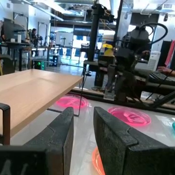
How far do I shift left or right to line up with the shelf board @ <5, 97>?
128 mm left.
Robot self-check: advance 300 mm in gripper direction; still short of the shelf board @ <5, 97>?
Nope.
